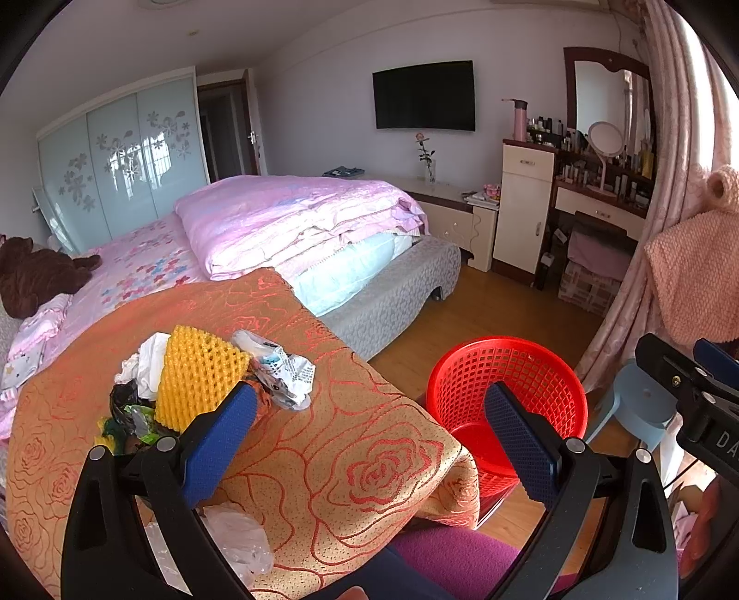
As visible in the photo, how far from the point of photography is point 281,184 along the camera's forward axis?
1.311 m

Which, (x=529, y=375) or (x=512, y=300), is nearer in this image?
(x=529, y=375)

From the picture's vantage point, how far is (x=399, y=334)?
3.799 ft

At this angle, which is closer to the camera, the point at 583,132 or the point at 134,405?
the point at 134,405

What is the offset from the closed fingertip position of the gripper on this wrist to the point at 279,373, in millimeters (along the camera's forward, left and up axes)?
(83, 71, -17)

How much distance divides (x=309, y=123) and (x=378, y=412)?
3344 millimetres

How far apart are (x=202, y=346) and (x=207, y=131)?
13.566ft

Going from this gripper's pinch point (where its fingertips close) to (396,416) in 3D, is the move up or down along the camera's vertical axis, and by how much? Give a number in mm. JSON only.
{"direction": "down", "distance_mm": 59}

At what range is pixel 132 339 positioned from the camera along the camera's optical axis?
0.329m

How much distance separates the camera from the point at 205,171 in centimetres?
287.7

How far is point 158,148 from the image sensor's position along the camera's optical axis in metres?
2.313

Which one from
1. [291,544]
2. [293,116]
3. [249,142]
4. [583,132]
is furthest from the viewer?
[249,142]

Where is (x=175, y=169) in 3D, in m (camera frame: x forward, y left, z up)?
(2.595, 2.390, 1.695)

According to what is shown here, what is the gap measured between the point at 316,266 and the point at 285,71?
3.289 metres

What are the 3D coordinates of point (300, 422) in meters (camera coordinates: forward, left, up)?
(0.232, 0.061, -0.101)

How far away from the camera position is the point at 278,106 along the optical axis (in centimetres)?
289.9

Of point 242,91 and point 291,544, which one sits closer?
point 291,544

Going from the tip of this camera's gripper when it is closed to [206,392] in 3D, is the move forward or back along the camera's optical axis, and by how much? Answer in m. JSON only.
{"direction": "forward", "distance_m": 0.040}

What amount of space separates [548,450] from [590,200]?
4.663ft

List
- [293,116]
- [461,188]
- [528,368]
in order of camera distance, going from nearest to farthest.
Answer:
1. [528,368]
2. [461,188]
3. [293,116]

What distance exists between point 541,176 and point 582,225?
0.393 m

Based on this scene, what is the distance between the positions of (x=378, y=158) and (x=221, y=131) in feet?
8.095

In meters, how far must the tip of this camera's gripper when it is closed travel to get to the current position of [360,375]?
0.147

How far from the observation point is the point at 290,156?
3.231m

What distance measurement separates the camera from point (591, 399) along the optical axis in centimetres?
78.3

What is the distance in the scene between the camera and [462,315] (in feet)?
4.221

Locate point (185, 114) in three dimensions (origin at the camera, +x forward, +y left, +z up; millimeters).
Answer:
(2328, 2258, 2368)
